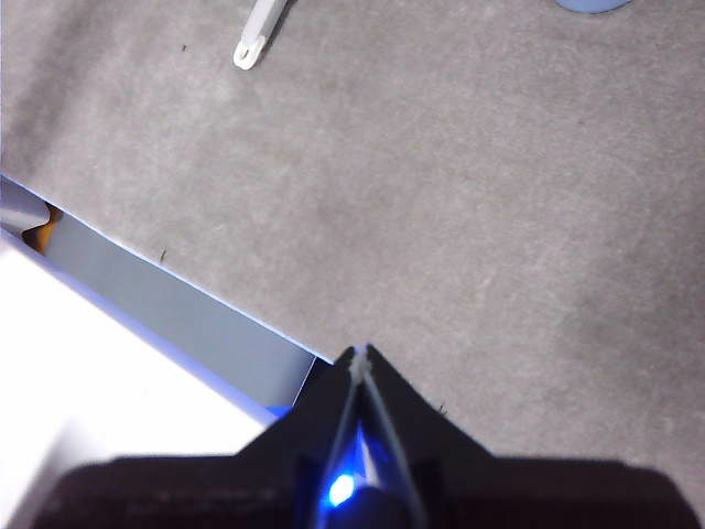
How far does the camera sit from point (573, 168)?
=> Approx. 0.251 m
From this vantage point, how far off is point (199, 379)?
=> Approx. 0.328 m
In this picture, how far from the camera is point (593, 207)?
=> Approx. 0.245 m
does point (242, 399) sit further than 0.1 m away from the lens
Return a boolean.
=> True
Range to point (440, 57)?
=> Approx. 0.290 m
